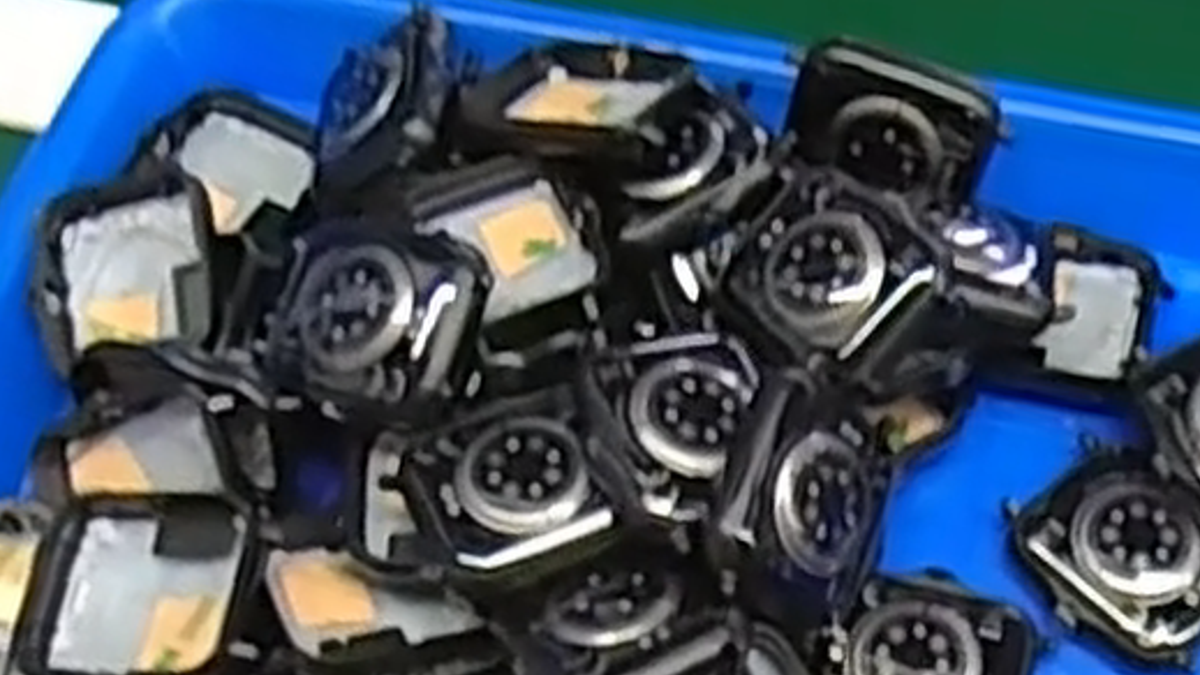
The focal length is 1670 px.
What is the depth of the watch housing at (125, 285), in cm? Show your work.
Edges: (146, 168), (146, 352)
Actual size ≈ 3.8 cm
Apparent size = 352 - 168 = 184 px
Depth = focal length * actual size / apparent size = 1670 * 3.8 / 184 = 34.5 cm
